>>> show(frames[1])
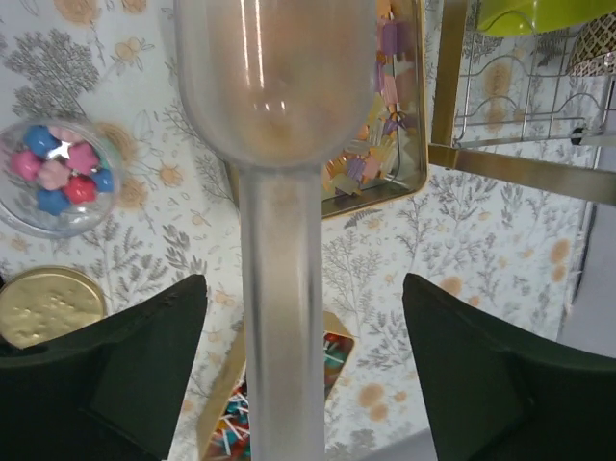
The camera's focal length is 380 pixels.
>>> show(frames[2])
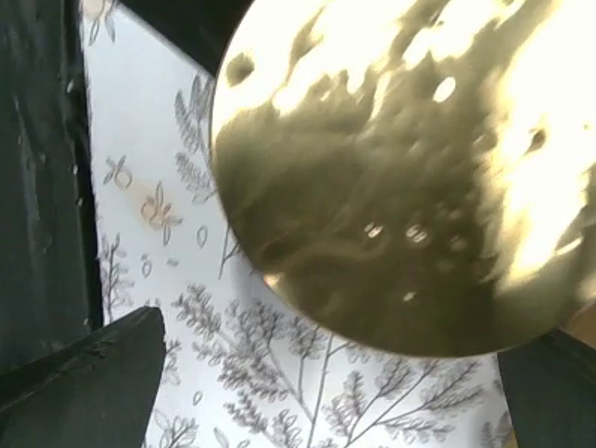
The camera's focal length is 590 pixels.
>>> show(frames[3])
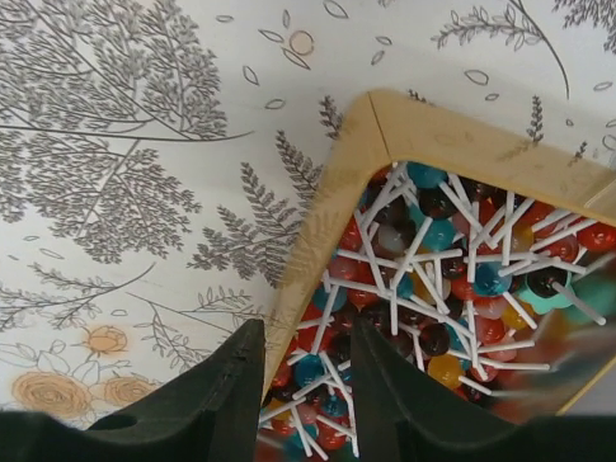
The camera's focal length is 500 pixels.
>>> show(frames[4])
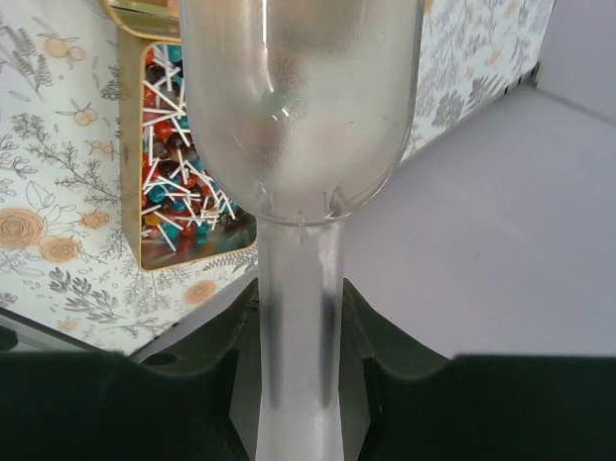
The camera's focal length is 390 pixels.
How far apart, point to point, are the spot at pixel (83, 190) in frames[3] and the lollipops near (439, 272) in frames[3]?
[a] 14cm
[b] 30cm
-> a
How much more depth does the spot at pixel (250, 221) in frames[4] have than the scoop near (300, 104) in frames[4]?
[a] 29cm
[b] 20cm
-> a
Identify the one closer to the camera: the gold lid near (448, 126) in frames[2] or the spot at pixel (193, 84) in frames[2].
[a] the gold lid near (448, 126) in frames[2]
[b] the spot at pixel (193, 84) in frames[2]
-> a
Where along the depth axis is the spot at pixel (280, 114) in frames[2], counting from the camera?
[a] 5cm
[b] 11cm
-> b
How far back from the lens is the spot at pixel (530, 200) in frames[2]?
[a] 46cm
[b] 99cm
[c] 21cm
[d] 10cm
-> d
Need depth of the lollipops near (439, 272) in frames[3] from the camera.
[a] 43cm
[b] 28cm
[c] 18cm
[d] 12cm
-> c
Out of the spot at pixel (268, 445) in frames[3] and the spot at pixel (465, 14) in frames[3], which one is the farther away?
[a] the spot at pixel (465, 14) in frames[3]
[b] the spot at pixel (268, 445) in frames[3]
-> b
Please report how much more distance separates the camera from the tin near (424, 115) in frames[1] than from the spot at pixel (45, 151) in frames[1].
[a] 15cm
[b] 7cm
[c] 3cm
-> b
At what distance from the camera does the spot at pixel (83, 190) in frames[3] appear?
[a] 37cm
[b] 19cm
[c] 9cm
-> b
